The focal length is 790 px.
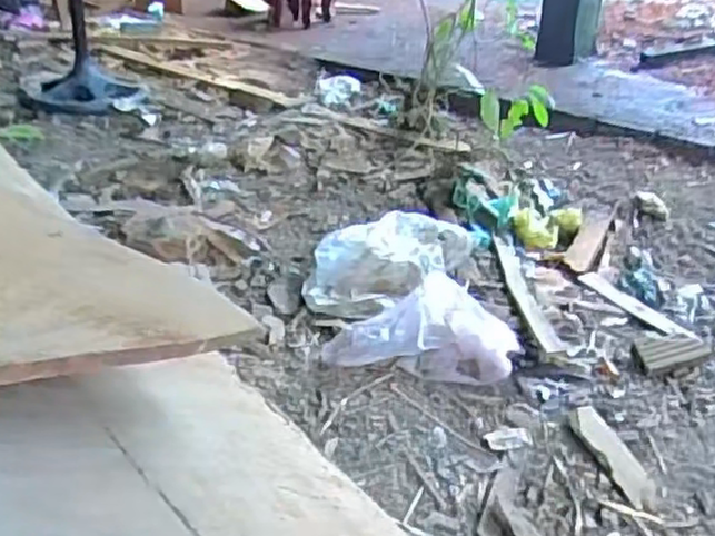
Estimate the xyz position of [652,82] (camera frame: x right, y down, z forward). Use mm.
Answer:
(945, -594, 2522)

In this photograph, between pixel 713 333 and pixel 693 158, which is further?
pixel 693 158

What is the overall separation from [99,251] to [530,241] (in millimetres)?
1070

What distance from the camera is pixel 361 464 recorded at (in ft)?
3.699

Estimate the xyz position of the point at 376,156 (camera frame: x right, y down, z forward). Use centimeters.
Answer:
(5.1, -30.3, 214.9)

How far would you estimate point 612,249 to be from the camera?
1.733 m

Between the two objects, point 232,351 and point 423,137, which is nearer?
point 232,351

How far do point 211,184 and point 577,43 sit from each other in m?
1.478

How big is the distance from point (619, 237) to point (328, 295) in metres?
0.717

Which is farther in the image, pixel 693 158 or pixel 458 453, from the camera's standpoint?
pixel 693 158

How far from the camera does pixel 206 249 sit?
1.655 metres

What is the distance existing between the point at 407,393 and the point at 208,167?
988mm

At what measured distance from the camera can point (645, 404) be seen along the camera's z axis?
1.264 meters

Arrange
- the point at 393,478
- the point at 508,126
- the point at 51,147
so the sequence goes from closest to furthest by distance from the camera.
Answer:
the point at 393,478 → the point at 508,126 → the point at 51,147

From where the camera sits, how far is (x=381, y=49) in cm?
278.0

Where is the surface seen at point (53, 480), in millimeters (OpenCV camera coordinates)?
(-263, 185, 695)

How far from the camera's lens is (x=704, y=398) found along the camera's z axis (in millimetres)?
1292

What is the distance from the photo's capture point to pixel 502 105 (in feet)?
6.660

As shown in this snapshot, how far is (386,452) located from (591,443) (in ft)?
1.006

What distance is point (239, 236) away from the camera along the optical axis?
173.6 cm

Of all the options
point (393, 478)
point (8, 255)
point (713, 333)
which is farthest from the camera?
point (713, 333)

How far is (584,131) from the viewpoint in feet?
7.319

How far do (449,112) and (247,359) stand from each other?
1.136 m
